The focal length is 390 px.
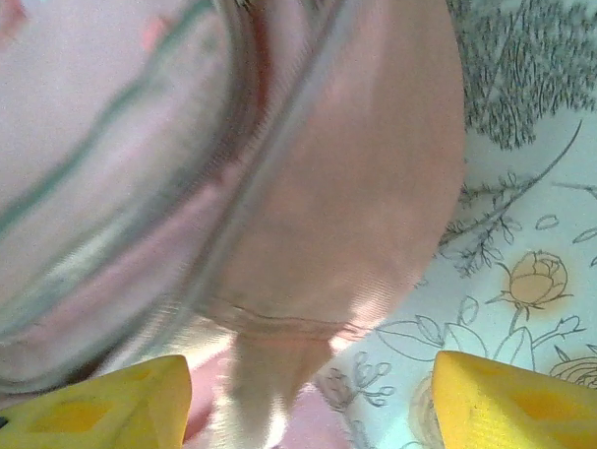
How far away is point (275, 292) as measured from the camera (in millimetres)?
110

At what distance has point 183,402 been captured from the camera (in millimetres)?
90

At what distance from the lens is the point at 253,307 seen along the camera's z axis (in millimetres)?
108

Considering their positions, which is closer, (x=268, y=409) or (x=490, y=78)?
(x=268, y=409)

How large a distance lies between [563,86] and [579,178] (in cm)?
3.3

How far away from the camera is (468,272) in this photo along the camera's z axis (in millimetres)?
139

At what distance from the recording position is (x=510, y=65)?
0.138 meters

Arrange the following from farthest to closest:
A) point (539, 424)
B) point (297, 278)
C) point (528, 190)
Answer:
point (528, 190) > point (297, 278) > point (539, 424)

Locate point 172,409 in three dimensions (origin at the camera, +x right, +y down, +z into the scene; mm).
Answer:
(-28, 41, 84)

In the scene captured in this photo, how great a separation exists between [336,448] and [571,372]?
0.302ft

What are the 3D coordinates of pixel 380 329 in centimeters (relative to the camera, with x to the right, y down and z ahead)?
(3.3, 4.2, 15.2)

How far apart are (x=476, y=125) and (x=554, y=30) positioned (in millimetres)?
40

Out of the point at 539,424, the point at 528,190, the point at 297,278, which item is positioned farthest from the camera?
the point at 528,190

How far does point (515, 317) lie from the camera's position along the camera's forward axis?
130 mm

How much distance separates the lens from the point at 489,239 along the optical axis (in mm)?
136

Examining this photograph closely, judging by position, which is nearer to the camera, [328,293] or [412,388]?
[328,293]

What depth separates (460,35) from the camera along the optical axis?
14.8 cm

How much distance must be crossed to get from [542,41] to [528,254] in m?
0.076

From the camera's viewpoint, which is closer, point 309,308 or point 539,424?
point 539,424

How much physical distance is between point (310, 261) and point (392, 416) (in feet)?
0.263

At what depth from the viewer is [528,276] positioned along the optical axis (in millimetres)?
129

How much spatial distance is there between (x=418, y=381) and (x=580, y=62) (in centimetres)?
12.6

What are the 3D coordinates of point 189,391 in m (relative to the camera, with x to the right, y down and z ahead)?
(-0.027, 0.041, 0.095)
